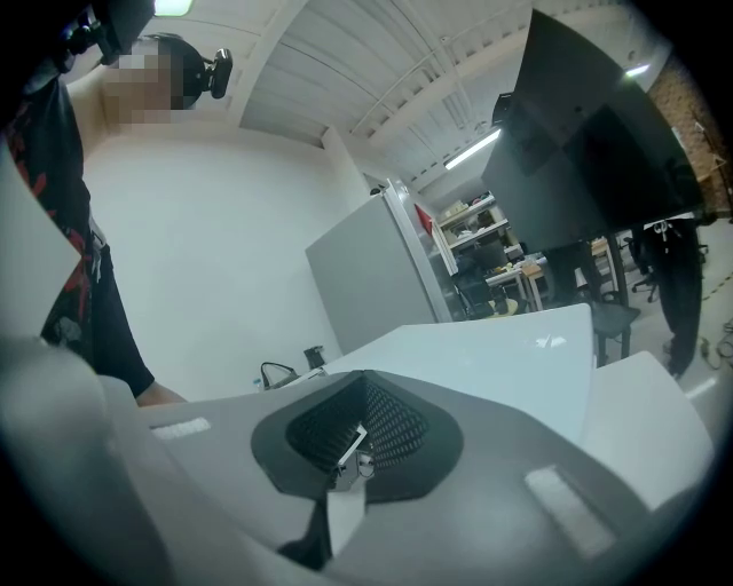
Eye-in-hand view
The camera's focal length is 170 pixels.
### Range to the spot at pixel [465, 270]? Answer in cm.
about 200.4 centimeters

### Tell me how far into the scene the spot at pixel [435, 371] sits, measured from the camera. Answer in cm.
about 20.4 centimeters

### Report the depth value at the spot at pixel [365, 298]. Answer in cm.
about 72.3 centimeters

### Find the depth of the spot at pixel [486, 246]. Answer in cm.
about 220.1 centimeters

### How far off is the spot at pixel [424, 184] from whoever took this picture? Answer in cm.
about 293.3 centimeters

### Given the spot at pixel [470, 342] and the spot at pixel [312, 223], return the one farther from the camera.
the spot at pixel [312, 223]

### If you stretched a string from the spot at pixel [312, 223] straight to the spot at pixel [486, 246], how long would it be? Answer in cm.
about 238.5 centimeters

